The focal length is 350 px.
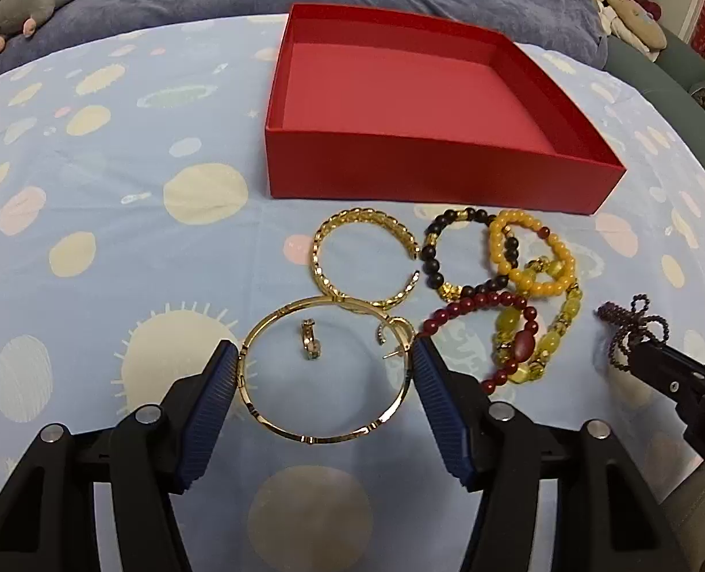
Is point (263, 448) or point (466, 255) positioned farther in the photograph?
point (466, 255)

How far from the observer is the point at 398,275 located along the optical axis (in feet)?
0.597

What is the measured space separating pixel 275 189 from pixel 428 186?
0.088m

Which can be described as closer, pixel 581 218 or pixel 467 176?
pixel 467 176

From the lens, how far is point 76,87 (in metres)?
0.250

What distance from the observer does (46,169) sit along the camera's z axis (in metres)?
0.188

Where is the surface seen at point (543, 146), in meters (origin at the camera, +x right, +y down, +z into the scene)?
(0.174, -0.119, 0.265)

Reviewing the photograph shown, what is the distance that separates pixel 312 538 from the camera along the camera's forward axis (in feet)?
0.379

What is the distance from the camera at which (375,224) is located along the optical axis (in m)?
0.196

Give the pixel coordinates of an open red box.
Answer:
(414, 166)

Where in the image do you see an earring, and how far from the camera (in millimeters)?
(394, 338), 164 millimeters

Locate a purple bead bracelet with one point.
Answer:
[630,327]

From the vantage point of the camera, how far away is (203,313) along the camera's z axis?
0.157 metres

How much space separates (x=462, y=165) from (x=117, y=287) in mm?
198

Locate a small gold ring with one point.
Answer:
[309,347]

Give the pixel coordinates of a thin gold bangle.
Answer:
[322, 430]

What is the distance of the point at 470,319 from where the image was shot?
6.86 inches

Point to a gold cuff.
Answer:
(363, 262)

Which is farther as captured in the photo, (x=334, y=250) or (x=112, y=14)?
(x=112, y=14)

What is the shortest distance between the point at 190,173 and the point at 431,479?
0.217 metres

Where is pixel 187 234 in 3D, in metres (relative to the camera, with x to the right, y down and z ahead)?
(-0.090, -0.027, 0.178)

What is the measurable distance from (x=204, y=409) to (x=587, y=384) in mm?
189

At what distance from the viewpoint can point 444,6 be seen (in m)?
0.702
